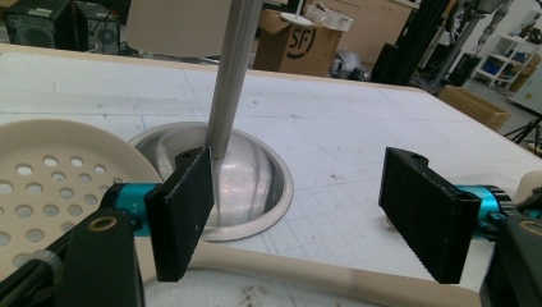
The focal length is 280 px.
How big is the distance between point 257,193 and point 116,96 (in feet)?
0.63

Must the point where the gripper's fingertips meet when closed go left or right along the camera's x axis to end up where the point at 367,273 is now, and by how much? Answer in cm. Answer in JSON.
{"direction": "right", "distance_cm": 5.3}

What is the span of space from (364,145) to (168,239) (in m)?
0.33

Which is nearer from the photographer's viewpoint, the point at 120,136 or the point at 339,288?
the point at 339,288

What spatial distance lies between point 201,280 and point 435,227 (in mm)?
136

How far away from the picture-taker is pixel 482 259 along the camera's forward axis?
9.68 inches

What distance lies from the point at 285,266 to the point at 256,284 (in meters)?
0.02

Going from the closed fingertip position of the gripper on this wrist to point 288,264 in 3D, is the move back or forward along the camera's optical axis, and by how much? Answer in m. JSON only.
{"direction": "forward", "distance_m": 0.057}

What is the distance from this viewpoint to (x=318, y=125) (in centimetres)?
37.2

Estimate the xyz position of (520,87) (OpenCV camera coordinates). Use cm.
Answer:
(390.6, -102.7, 431.0)

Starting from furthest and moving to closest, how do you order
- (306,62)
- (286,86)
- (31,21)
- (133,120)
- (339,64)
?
(339,64) > (306,62) > (31,21) > (286,86) > (133,120)

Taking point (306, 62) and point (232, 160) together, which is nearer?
point (232, 160)

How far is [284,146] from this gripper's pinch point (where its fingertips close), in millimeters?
195

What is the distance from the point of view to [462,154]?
0.43 meters

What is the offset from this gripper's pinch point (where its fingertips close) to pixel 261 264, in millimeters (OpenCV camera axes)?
(-15, 60, 55)

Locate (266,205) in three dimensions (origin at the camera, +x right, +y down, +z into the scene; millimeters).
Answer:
(-4, 42, 225)

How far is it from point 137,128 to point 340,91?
364mm

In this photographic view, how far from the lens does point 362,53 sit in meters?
3.24

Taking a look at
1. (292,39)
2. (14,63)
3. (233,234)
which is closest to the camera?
(233,234)

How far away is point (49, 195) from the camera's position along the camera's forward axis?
144 mm

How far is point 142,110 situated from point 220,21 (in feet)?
0.49

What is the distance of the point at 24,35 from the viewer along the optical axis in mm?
1135

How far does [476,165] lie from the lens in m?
0.41

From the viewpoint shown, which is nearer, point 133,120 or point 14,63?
point 133,120

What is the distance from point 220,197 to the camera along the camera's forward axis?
0.716ft

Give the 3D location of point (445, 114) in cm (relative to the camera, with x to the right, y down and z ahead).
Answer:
(36.7, -8.2, 58.0)

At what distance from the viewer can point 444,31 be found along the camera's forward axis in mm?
3404
